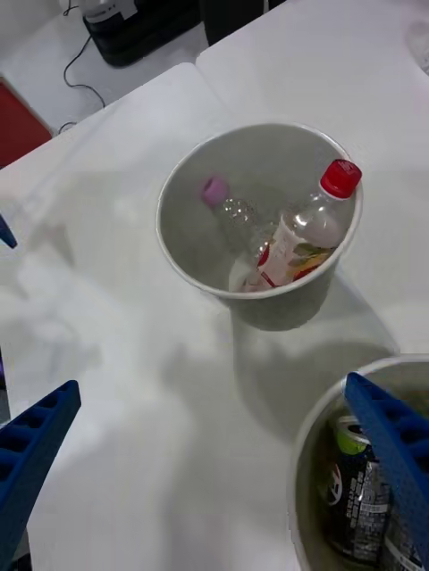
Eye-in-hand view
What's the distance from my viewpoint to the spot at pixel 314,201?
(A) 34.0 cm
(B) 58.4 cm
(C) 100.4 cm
A
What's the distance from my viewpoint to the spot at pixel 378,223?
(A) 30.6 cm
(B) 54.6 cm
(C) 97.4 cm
B
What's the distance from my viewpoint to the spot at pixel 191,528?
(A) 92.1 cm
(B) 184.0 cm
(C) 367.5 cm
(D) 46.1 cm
D
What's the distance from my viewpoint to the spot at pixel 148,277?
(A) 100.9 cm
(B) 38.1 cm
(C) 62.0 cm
C
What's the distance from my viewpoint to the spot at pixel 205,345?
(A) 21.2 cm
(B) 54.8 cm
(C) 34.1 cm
B
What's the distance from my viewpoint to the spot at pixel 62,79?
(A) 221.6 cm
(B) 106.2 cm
A
